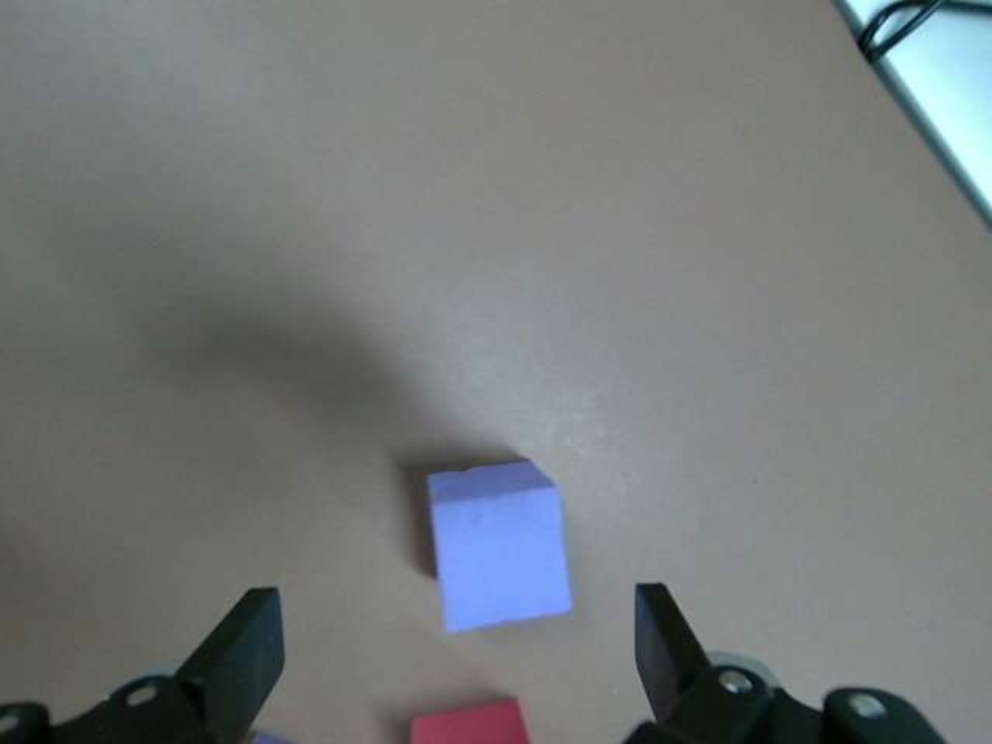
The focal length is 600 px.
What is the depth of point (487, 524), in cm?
27.0
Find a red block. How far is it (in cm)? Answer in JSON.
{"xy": [498, 721], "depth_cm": 31.6}
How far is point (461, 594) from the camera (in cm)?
26.9
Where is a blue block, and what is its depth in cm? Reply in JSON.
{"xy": [493, 512], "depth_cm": 27.0}
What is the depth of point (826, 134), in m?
0.343
